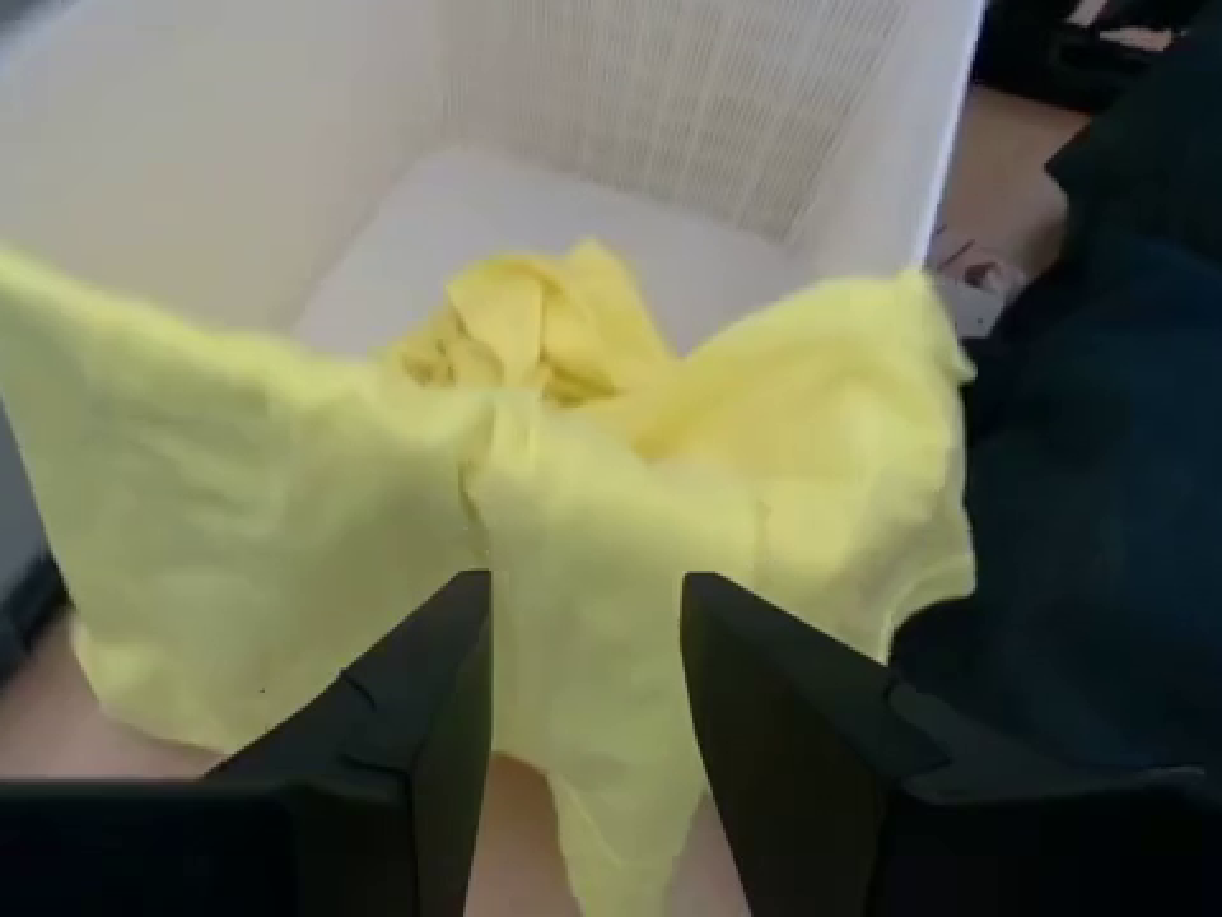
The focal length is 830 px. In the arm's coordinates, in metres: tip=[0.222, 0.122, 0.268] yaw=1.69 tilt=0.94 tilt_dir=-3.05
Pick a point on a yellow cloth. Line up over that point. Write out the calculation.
Yellow cloth: pixel (273, 487)
Where the gripper would land: (514, 890)
Offset right in the image: about -0.068 m
Offset up in the image: about 0.065 m
Image right, in the arm's axes = (cos(yaw), sin(yaw)) = (cos(1.69), sin(1.69)) = (-0.119, 0.993)
Image up, in the arm's axes = (-sin(yaw), cos(yaw)) = (-0.993, -0.119)
Move = offset right * image right + offset up * image up = -0.068 * (-0.119, 0.993) + 0.065 * (-0.993, -0.119) = (-0.056, -0.075) m
New position = tip + move = (0.222, 0.122) + (-0.056, -0.075) = (0.166, 0.047) m
Length of the move = sqrt((-0.056)^2 + (-0.075)^2) = 0.094 m
Lined up before the move (within 0.02 m)? 0.094 >= 0.02, so no
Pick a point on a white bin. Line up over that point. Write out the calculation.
White bin: pixel (258, 161)
Where the gripper would land: (514, 890)
Offset right in the image: about -0.130 m
Offset up in the image: about 0.301 m
Image right, in the arm's axes = (cos(yaw), sin(yaw)) = (cos(1.69), sin(1.69)) = (-0.119, 0.993)
Image up, in the arm's axes = (-sin(yaw), cos(yaw)) = (-0.993, -0.119)
Move = offset right * image right + offset up * image up = -0.130 * (-0.119, 0.993) + 0.301 * (-0.993, -0.119) = (-0.283, -0.165) m
New position = tip + move = (0.222, 0.122) + (-0.283, -0.165) = (-0.061, -0.043) m
Length of the move = sqrt((-0.283)^2 + (-0.165)^2) = 0.328 m
Lined up before the move (within 0.02 m)? 0.328 >= 0.02, so no
